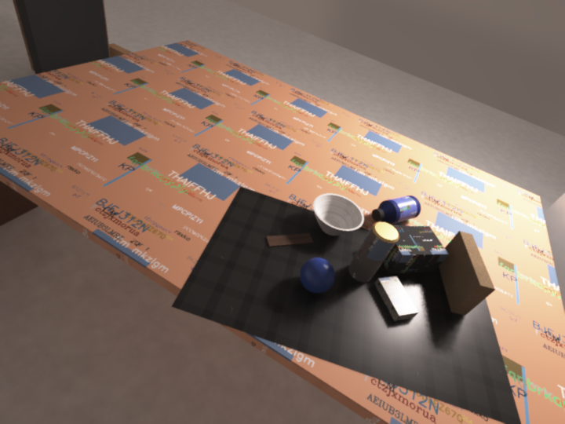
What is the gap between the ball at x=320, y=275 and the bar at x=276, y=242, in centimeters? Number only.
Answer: 7.5
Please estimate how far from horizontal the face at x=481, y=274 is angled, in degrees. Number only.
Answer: 1
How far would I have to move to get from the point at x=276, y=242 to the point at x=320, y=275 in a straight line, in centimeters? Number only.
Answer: 14.6
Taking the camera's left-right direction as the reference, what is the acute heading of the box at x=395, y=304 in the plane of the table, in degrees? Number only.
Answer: 74
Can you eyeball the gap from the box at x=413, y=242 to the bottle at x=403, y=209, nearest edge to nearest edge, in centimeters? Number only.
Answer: 4.8
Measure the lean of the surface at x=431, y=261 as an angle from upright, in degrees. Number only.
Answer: 0
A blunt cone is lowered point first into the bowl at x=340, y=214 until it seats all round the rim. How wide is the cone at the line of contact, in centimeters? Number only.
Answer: 11.3
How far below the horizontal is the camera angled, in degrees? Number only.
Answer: 42
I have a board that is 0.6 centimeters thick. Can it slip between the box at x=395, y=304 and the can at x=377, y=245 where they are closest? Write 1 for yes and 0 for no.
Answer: 1
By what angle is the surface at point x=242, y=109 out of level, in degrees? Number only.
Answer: 0
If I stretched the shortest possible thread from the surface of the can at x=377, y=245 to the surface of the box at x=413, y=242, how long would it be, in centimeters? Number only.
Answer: 4.3
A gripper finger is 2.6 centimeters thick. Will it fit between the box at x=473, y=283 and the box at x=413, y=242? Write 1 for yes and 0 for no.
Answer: 0
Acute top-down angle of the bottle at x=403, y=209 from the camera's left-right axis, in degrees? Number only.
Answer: 27
